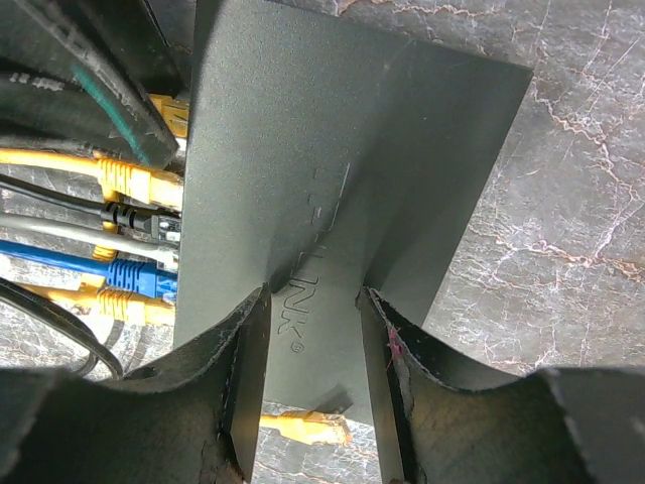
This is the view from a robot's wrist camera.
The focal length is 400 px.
**Question:** Give the distance from the end effector fingertips to the yellow plug located at (307, 428).
(a) 50 millimeters
(b) 110 millimeters
(c) 74 millimeters
**Answer:** c

